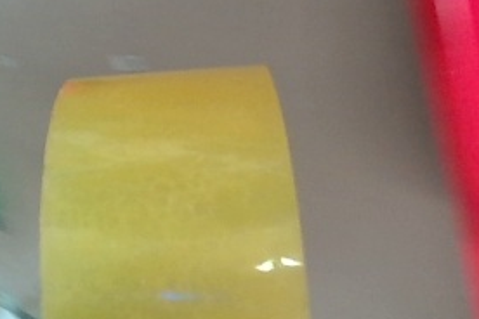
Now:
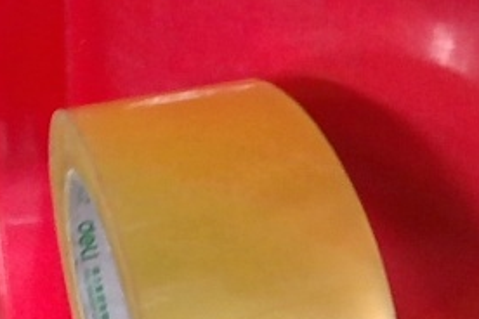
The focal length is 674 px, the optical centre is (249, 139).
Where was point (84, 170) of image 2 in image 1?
moved
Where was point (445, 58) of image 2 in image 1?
out of view
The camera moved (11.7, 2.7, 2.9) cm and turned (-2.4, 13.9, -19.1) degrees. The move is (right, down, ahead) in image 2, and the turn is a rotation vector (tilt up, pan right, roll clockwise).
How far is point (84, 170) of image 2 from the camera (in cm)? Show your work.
In image 1: it moved, so can't triangulate
Estimated depth ≈ 13.7 cm
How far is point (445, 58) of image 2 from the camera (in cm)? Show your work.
In image 1: out of view, so can't triangulate
Estimated depth ≈ 15.2 cm
